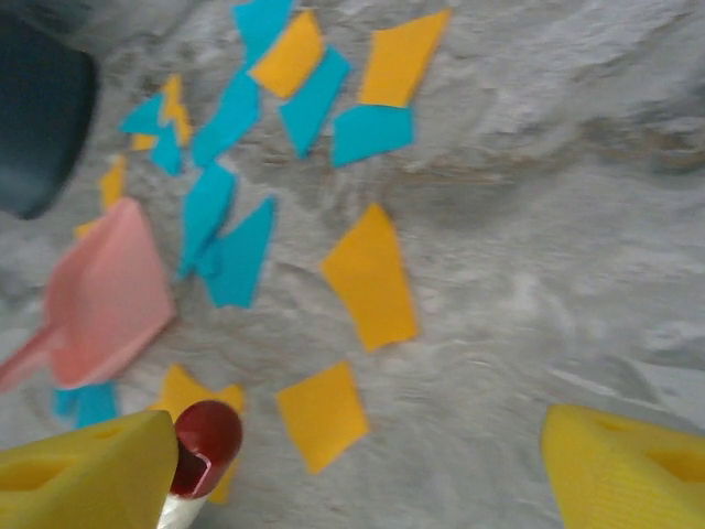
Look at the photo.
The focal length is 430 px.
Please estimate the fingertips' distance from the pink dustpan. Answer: 37.5 centimeters
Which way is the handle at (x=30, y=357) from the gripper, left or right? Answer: left
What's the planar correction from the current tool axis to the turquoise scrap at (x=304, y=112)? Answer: 3.4 centimeters to the left, 4.0 centimeters up
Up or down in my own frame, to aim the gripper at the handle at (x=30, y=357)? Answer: down
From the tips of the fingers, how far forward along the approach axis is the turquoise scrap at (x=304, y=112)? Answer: 24.6 centimeters
